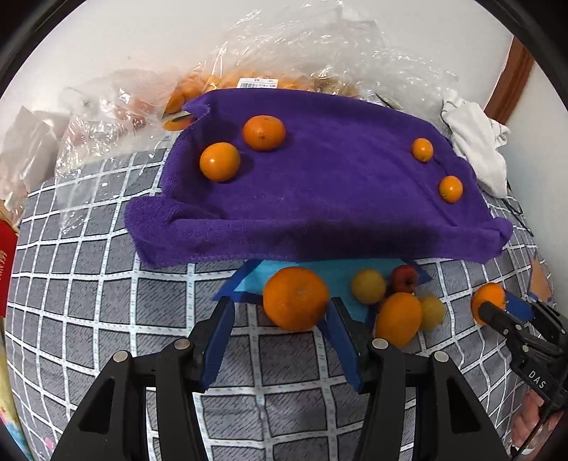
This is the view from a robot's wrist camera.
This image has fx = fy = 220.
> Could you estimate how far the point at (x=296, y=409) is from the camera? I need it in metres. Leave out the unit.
0.105
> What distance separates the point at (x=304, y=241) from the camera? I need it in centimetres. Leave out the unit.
13.3
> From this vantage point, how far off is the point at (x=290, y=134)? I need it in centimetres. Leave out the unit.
21.9
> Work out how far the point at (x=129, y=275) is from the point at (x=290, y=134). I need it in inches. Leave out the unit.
8.2
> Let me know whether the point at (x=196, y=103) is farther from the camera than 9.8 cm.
Yes
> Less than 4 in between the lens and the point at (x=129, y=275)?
No
